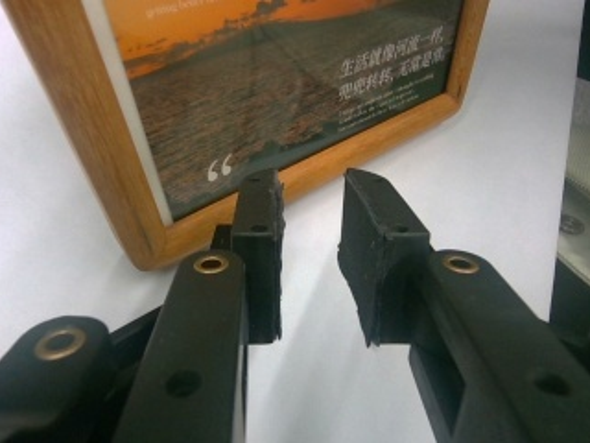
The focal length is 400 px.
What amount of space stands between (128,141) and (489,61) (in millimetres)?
228

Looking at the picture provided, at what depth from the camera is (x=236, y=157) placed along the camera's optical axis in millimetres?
135

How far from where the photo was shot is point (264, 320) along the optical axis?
0.09 metres

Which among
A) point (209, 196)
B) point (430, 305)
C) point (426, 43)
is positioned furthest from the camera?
point (426, 43)

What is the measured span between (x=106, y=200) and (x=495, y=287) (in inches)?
4.02

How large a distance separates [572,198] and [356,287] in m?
0.24

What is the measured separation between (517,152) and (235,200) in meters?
0.16

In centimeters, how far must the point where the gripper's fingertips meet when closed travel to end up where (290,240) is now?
5.4

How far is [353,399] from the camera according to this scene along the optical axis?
13.6 cm

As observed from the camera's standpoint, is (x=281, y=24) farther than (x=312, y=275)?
No

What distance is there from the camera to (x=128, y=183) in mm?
114

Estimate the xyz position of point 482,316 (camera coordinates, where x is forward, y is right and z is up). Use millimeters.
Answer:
(62, 29, -15)

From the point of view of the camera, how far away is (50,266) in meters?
0.14

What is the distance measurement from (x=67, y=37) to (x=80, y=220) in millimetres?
81

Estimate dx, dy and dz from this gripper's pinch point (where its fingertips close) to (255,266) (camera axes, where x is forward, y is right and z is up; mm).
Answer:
(-27, -10, -14)

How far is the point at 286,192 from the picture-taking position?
0.518ft

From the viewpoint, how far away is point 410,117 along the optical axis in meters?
0.19

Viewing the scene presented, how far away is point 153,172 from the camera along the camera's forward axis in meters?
0.12

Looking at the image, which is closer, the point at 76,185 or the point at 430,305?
the point at 430,305

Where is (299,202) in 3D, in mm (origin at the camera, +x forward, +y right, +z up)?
(170, 2, 8)

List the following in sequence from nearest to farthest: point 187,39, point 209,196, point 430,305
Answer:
point 430,305 → point 187,39 → point 209,196

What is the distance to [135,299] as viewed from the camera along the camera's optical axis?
13.7cm

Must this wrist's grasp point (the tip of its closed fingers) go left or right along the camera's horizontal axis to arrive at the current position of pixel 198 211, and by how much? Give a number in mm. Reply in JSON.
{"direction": "left", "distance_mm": 36}

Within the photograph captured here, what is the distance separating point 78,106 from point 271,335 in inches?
2.81

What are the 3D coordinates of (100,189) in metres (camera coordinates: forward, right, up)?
(0.112, -0.055, 0.009)

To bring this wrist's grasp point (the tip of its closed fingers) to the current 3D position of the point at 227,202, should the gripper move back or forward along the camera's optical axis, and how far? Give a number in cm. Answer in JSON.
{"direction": "forward", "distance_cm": 3.5}

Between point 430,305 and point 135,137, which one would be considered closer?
point 430,305
